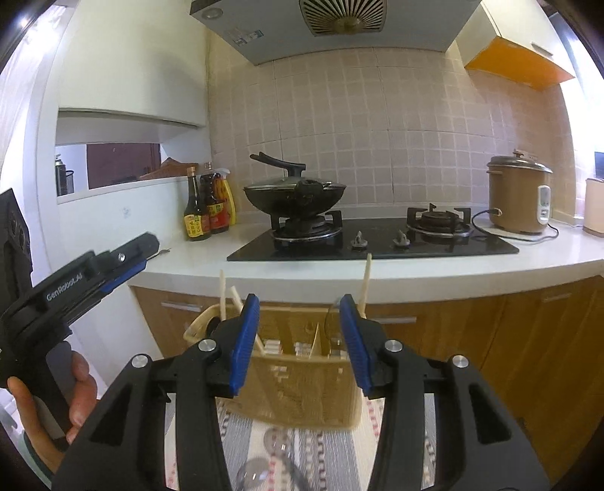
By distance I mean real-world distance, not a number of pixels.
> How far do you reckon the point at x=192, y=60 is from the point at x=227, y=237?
roughly 88 centimetres
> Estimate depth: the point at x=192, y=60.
Around 74 centimetres.
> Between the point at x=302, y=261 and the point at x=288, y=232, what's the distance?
That's roughly 21 centimetres.
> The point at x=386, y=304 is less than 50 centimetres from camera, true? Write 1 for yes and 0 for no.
1
